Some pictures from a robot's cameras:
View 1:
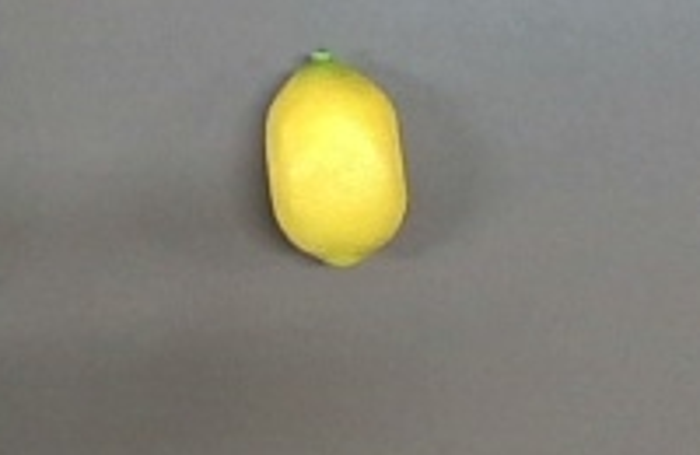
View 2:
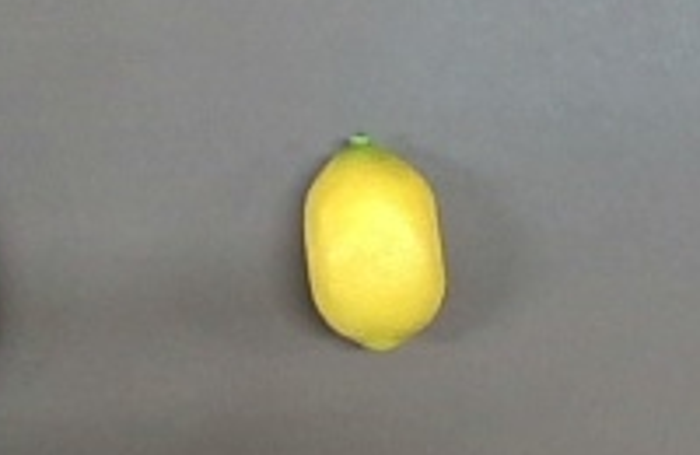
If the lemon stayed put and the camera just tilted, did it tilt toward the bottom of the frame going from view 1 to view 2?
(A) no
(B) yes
A
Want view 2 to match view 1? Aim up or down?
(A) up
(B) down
B
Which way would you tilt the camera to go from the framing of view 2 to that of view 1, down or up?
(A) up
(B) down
B
